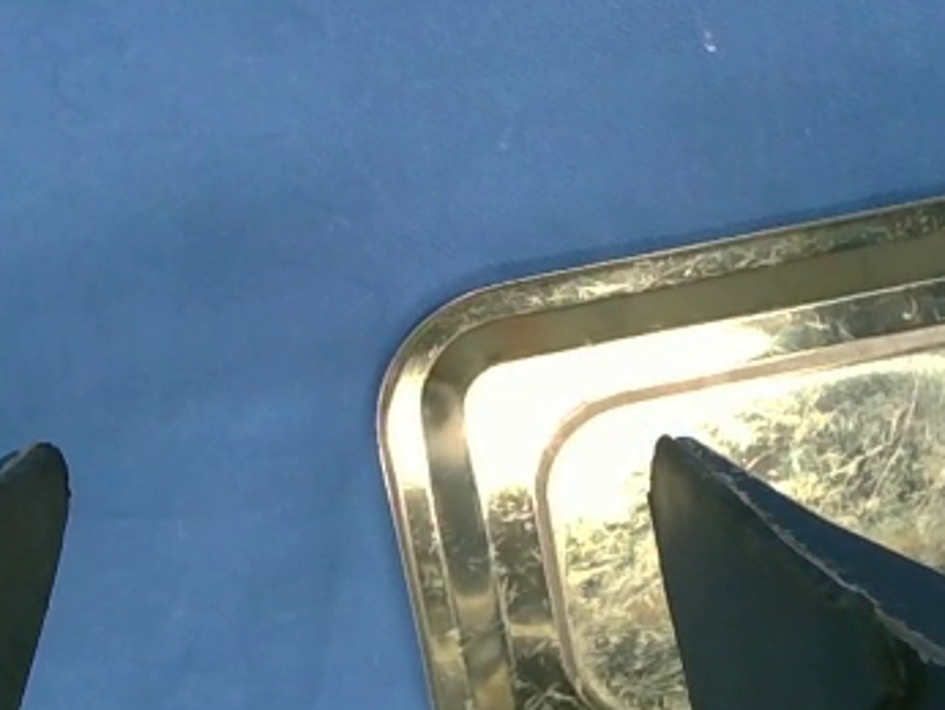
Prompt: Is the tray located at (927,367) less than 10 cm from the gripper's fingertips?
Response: no

